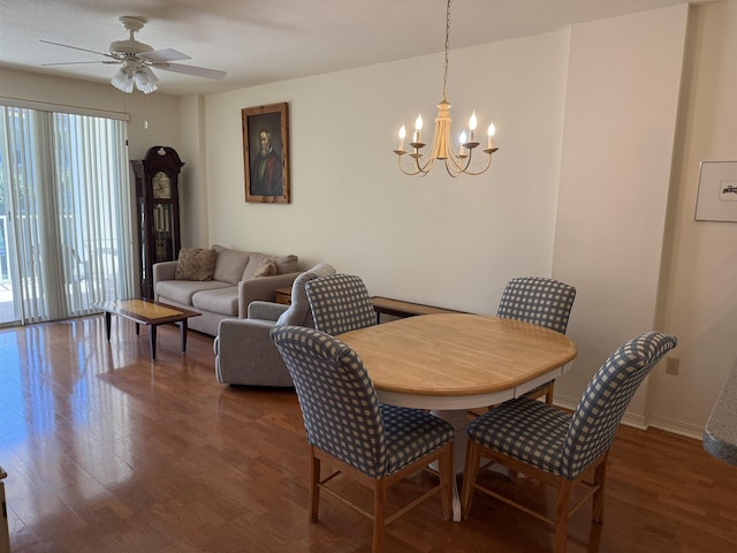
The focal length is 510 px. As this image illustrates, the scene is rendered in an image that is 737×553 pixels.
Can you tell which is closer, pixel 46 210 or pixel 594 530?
pixel 594 530

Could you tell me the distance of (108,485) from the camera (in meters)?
2.50

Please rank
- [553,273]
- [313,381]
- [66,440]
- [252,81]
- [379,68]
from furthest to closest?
[252,81]
[379,68]
[553,273]
[66,440]
[313,381]

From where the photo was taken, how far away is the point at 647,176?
3055 mm

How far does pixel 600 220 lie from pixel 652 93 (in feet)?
2.56

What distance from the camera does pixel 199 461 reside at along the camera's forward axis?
2.75m

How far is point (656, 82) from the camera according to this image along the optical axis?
2973mm

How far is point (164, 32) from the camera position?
11.8 ft

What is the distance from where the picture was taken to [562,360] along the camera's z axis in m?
2.27

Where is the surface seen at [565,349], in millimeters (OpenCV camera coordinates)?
(929, 344, 2408)

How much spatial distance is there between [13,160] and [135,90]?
1457 millimetres

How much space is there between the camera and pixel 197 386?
378 centimetres

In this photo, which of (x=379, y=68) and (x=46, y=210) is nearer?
(x=379, y=68)

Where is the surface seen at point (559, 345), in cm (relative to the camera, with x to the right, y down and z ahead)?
(92, 33, 248)

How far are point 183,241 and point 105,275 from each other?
1.05m

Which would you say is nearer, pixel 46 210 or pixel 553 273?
pixel 553 273

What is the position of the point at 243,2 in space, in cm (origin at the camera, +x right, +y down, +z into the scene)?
(-73, -160, 300)

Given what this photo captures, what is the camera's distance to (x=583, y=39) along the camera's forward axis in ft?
10.5

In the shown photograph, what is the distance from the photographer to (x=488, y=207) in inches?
151

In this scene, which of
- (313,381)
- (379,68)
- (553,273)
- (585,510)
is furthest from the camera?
(379,68)

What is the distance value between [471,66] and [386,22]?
2.76 feet

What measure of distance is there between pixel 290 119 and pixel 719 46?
359 centimetres

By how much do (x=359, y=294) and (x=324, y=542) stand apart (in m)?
1.37
